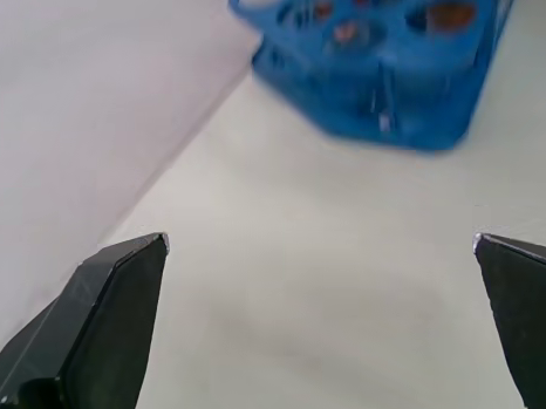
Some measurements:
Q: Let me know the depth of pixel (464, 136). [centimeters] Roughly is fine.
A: 22 centimeters
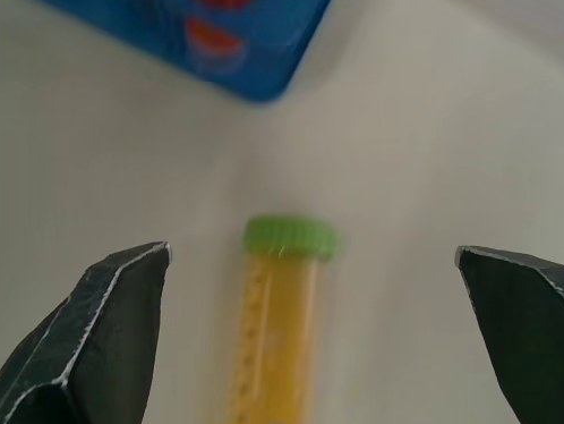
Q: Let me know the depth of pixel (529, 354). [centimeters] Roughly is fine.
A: 8 centimeters
